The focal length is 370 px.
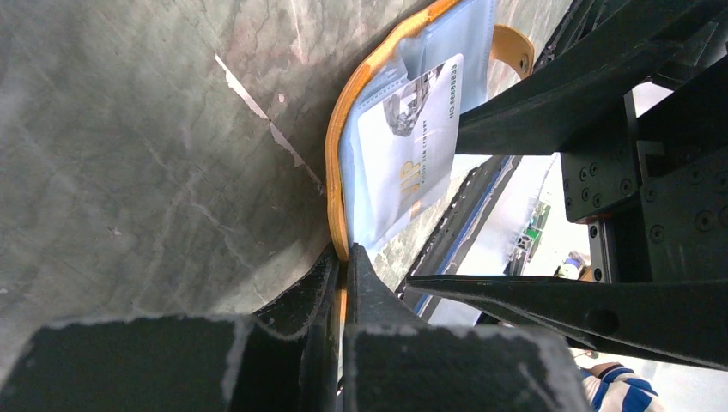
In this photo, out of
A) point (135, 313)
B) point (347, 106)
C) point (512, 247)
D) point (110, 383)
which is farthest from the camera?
point (512, 247)

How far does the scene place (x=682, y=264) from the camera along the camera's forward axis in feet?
0.385

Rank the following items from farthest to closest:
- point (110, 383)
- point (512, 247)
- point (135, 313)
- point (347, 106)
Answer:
1. point (512, 247)
2. point (347, 106)
3. point (135, 313)
4. point (110, 383)

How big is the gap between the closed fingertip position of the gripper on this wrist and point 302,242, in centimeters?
2.1

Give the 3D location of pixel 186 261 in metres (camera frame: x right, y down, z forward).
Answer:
(-0.053, 0.016, 0.112)

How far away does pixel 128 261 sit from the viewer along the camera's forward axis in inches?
3.80

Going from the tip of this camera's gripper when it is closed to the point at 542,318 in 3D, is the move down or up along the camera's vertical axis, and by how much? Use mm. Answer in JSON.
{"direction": "down", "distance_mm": 21}

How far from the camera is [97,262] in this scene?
0.296ft

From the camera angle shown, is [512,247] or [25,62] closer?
[25,62]

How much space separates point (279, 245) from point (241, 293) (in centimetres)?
2.2

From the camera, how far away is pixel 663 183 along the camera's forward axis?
4.98 inches

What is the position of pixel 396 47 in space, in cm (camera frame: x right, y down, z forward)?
(1.3, -6.1, 14.1)

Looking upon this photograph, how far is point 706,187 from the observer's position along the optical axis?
0.111 metres

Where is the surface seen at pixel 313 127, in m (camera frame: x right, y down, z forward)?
(-0.018, -0.029, 0.133)

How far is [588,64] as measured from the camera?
133mm

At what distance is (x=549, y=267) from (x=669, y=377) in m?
1.845

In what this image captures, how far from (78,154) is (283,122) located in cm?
5.7

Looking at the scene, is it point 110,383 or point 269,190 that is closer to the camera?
point 110,383

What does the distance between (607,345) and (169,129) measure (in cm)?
16.1

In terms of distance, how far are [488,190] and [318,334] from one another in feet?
1.071

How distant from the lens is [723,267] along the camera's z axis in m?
0.105

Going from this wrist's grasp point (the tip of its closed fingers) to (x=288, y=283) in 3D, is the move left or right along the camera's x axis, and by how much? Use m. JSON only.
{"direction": "left", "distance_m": 0.026}

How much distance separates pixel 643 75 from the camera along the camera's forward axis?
13.0 cm

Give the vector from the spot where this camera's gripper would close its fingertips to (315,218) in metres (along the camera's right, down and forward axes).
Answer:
(-0.014, -0.013, 0.008)

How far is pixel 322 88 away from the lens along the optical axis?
0.128 m

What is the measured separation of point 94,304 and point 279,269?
0.067m

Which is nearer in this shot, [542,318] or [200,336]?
[200,336]
